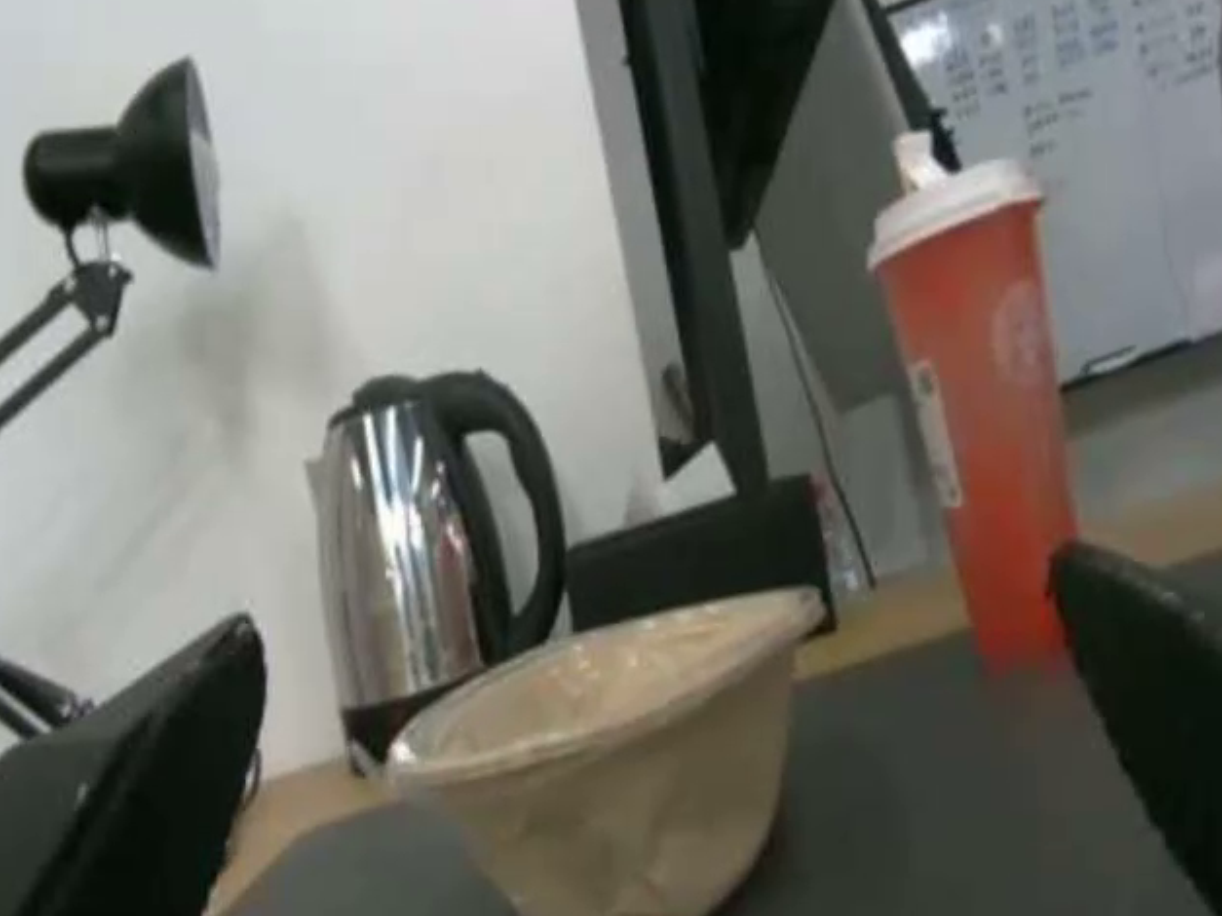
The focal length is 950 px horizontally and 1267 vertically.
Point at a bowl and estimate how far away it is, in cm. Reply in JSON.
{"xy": [603, 770], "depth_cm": 27.2}
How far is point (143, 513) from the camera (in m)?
0.92
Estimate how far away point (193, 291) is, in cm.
90.8
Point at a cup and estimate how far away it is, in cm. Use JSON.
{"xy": [954, 258], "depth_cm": 46.2}
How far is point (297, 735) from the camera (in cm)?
91.5
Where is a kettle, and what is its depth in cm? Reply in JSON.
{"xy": [414, 579], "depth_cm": 75.3}
